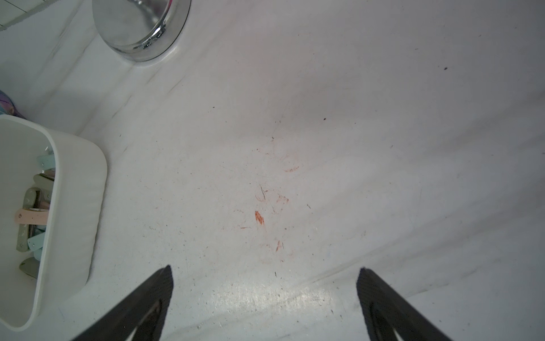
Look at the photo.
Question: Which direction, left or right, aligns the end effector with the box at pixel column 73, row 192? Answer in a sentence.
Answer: To reach the box at pixel column 73, row 192, the hand has to go left.

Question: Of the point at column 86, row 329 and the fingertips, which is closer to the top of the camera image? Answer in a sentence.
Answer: The fingertips are nearer the top of the camera image than the point at column 86, row 329.

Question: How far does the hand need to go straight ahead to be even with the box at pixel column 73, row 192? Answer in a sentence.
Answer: The gripper's remaining advance to be level with the box at pixel column 73, row 192 is 13.6 centimeters.

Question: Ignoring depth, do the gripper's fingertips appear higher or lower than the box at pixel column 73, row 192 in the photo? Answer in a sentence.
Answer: In the photo, the gripper's fingertips appear lower than the box at pixel column 73, row 192.

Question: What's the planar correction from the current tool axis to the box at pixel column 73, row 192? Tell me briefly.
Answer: You'd move 23.9 centimeters to the left and 4.1 centimeters down.

